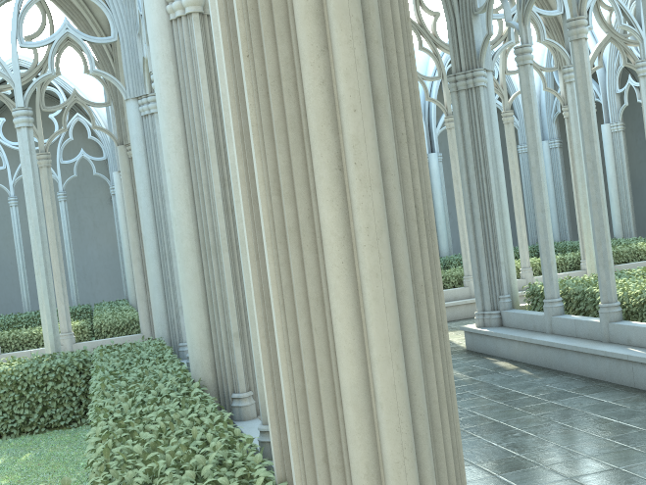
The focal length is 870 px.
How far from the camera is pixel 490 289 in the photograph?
12.6m

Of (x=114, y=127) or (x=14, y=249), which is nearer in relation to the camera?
(x=114, y=127)

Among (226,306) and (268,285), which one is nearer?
(268,285)

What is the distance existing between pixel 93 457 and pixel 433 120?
22.8 meters

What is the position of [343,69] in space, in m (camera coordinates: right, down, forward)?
(0.07, -0.63, 3.15)

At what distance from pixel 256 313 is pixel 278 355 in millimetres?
416

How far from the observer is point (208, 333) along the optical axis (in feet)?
23.0

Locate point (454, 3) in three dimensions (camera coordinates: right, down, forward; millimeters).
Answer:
(1895, -3450, 12603)

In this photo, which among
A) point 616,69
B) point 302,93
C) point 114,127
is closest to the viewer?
point 302,93

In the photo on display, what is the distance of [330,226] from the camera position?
3220 mm

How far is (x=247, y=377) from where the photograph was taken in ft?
22.7

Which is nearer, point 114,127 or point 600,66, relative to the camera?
point 600,66

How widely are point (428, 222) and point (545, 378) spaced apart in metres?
7.14

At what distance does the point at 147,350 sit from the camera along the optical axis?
9.84 metres

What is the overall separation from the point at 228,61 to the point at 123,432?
2.73 metres

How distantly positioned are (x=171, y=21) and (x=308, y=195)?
13.8 ft

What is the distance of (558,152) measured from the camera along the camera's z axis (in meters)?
26.8

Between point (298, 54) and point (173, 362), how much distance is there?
594 cm

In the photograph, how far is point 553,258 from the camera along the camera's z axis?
11183 millimetres

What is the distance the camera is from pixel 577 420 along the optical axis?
7.91 meters

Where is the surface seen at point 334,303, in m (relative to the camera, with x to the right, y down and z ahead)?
(0.04, 0.23, 3.23)

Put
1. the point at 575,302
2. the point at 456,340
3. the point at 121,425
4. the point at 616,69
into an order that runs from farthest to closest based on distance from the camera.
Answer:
the point at 616,69 > the point at 456,340 > the point at 575,302 > the point at 121,425

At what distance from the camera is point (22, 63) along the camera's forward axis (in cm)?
2360
